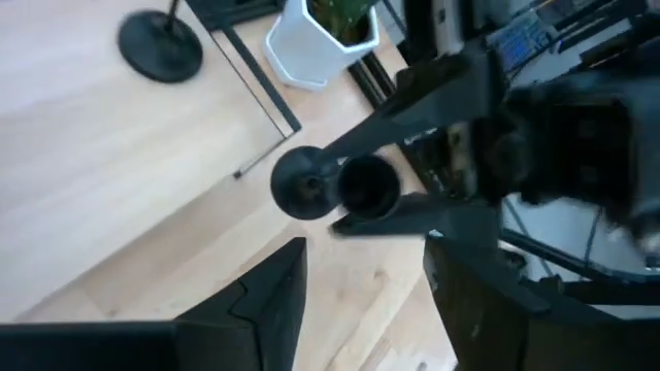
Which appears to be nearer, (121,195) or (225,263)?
(121,195)

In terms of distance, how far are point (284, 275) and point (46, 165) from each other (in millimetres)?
248

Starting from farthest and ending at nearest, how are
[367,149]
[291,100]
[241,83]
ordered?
[291,100], [241,83], [367,149]

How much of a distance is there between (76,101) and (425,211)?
10.56 inches

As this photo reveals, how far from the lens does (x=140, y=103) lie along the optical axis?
278 millimetres

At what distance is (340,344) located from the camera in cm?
49.3

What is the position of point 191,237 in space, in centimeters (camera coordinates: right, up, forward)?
(-17.5, -6.0, 41.3)

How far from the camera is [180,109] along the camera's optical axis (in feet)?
0.972

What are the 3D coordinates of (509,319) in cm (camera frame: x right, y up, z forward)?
(3.4, -2.5, 6.3)

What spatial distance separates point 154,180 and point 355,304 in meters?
0.365

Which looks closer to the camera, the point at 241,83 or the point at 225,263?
the point at 241,83

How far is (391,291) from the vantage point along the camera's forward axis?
0.574m

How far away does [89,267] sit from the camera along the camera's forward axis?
232mm

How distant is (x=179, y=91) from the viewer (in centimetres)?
30.0

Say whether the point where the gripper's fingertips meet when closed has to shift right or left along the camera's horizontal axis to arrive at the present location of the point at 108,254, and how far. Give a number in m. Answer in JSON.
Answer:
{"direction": "left", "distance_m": 0.172}

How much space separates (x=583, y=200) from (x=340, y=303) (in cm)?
41.1

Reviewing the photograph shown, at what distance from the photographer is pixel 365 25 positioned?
0.507 m

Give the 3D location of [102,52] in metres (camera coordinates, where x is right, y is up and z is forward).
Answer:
(-0.189, 0.113, 0.271)

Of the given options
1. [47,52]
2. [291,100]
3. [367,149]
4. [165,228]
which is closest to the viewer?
[367,149]

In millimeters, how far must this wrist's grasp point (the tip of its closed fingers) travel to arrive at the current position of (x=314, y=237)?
410

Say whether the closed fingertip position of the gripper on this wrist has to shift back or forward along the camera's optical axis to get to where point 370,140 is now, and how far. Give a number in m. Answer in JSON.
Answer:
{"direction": "forward", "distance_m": 0.040}

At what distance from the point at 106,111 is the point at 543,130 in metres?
0.301

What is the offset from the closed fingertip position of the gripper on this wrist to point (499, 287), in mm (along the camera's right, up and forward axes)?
(24, -1, -41)

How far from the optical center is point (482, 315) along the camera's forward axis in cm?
7.3

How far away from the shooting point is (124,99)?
271 mm

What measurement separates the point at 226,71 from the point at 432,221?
265 mm

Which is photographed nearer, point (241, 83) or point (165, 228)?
point (241, 83)
